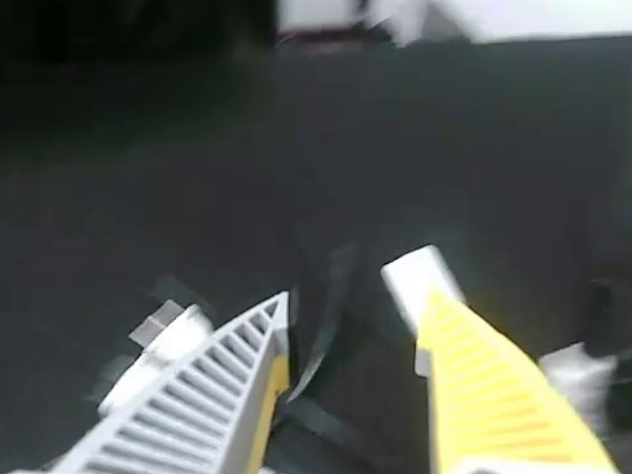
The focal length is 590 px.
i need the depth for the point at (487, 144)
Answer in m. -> 0.426m
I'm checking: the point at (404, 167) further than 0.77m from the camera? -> nope
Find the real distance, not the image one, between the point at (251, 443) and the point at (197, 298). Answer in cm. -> 22.3cm
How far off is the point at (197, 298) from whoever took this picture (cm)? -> 31.6cm
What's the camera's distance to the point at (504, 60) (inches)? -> 20.0in
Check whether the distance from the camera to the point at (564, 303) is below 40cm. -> yep
